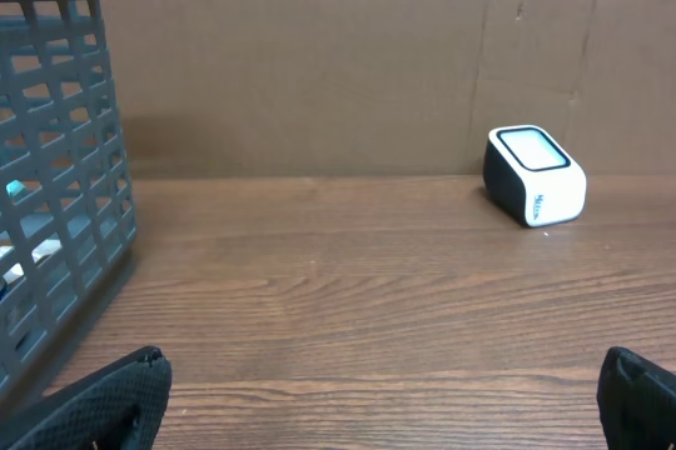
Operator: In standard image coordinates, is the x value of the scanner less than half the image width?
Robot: No.
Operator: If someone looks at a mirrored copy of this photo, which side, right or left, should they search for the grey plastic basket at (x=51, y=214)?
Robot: Right.
